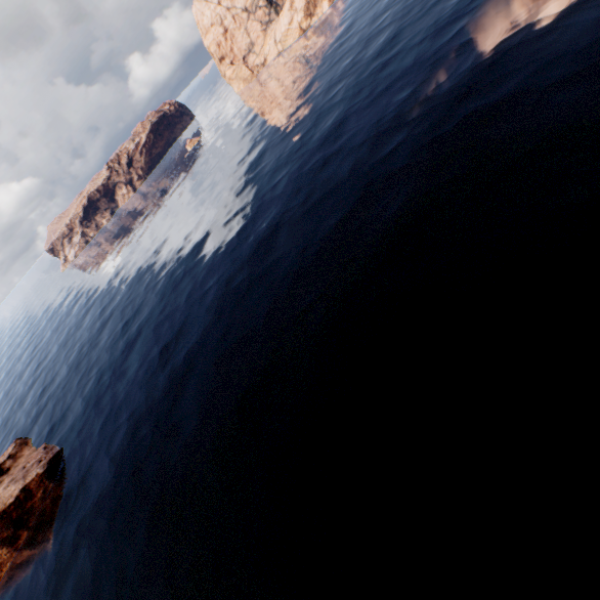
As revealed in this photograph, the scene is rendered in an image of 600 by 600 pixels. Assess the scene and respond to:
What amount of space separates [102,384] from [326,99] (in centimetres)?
5959

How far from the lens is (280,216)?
43.5 metres

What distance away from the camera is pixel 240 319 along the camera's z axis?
35.6 meters

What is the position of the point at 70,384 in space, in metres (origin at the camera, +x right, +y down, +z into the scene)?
(-42.22, 15.45, 58.65)

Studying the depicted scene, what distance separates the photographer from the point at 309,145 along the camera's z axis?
50.5 metres

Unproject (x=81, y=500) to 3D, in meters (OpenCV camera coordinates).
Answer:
(-24.16, 22.05, 35.22)

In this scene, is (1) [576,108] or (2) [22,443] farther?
(2) [22,443]

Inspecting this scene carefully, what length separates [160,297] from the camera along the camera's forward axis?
179 feet

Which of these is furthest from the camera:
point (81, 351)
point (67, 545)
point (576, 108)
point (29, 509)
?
point (81, 351)

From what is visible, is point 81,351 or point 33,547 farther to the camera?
point 81,351

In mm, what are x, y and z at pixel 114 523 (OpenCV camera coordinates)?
(-17272, 20714, 29667)

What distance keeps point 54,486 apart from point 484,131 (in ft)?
202

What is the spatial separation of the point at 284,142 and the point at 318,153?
14829 mm

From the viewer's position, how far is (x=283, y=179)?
49670mm

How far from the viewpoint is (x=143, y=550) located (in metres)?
25.7

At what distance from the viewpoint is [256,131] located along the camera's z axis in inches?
2943

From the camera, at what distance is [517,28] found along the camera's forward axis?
33.9 meters

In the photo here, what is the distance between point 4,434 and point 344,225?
82.9 meters

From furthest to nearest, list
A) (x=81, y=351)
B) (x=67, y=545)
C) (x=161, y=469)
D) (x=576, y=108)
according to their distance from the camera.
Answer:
(x=81, y=351)
(x=67, y=545)
(x=161, y=469)
(x=576, y=108)

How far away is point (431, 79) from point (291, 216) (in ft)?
73.8

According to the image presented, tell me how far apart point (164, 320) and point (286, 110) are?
2007 inches

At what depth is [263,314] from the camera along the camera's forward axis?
33.4m
